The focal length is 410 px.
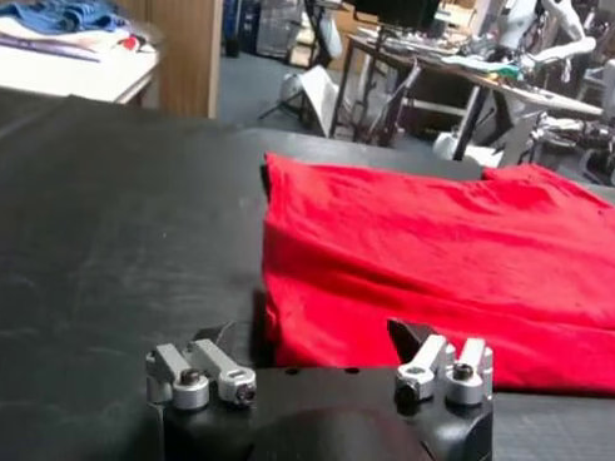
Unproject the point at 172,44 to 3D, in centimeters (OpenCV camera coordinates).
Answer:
(-35.4, -48.6, 106.2)

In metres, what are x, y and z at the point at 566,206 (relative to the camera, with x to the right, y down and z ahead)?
(0.333, -0.031, 0.532)

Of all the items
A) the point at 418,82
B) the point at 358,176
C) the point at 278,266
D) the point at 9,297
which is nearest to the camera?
the point at 9,297

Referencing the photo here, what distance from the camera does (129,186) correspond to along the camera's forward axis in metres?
0.36

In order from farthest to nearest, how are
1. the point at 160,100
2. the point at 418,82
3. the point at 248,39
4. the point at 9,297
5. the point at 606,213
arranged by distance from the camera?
the point at 248,39 → the point at 418,82 → the point at 160,100 → the point at 606,213 → the point at 9,297

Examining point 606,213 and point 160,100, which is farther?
point 160,100

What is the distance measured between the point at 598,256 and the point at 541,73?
2.73 metres

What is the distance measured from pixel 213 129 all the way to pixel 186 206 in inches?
8.06

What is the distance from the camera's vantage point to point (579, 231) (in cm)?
47.8

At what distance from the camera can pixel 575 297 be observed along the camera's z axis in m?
0.34

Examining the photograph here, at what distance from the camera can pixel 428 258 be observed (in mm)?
343

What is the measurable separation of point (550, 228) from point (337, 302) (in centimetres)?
32.2

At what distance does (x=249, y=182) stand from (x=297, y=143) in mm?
151

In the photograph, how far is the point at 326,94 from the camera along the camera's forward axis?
3282mm

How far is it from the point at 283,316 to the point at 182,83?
0.96 meters

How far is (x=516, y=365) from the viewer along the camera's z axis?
0.26 metres

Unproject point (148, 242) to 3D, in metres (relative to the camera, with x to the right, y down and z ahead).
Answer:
(-0.115, 0.009, 0.294)

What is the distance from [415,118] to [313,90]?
128.6 centimetres

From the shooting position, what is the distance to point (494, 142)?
2.98 metres

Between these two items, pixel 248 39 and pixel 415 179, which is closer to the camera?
pixel 415 179

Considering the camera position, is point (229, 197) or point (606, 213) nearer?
point (229, 197)

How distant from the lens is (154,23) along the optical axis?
1179 millimetres

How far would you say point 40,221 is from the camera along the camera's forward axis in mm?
288
